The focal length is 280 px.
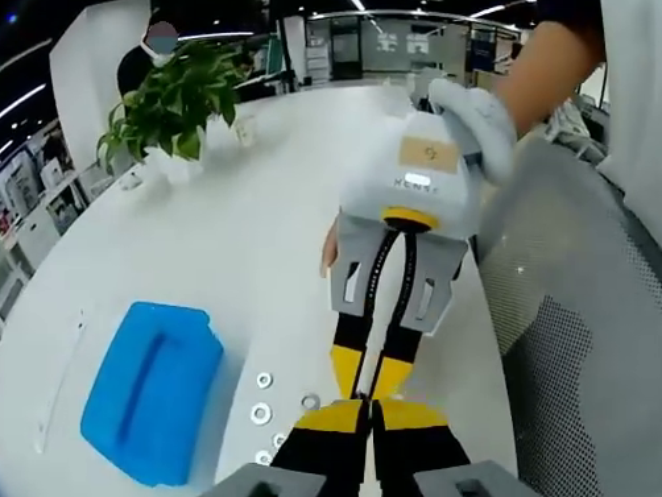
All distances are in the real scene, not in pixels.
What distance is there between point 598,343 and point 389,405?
0.708ft

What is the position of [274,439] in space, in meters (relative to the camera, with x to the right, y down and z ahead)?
(-0.051, 0.152, 0.184)

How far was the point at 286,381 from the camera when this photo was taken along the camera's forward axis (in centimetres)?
22.5

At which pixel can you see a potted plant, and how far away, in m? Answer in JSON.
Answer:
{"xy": [180, 103], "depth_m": 0.434}

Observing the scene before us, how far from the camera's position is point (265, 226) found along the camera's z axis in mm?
414

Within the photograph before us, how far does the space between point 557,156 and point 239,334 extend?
39.2 cm

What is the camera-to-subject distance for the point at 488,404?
0.175m

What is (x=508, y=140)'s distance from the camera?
102mm

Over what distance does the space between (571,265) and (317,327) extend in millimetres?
268

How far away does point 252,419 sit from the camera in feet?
0.654

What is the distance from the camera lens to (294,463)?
0.058 meters

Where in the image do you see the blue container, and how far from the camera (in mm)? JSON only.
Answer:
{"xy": [153, 384], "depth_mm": 228}

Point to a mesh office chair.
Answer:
(574, 339)

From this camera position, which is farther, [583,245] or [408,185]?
[583,245]

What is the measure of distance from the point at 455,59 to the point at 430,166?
6.091 m

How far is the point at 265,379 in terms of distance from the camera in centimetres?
22.9

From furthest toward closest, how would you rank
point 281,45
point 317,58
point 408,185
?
1. point 317,58
2. point 281,45
3. point 408,185

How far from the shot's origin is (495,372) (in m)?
0.194

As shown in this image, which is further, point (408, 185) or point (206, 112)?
point (206, 112)

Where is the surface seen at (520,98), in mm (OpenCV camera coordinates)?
(152, -133, 169)
